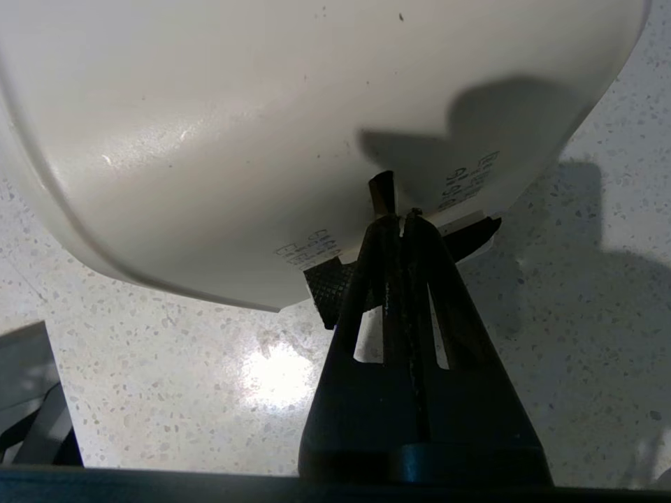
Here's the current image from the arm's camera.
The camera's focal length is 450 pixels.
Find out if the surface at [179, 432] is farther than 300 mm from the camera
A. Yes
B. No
B. No
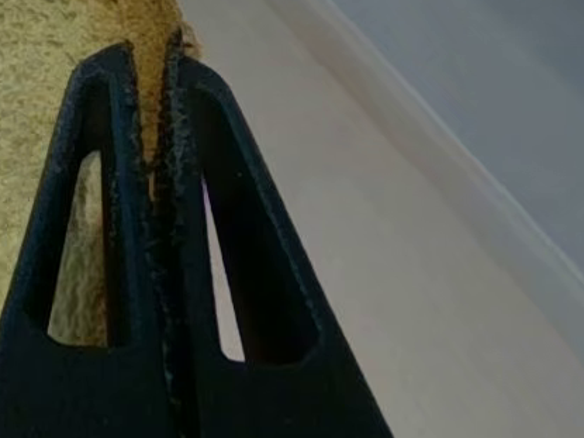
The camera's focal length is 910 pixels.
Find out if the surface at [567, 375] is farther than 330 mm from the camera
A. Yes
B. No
A. Yes
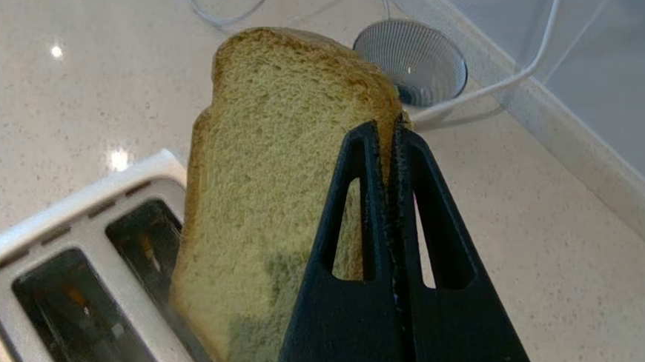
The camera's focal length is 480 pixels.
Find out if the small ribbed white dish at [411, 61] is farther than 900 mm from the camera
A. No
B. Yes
A. No
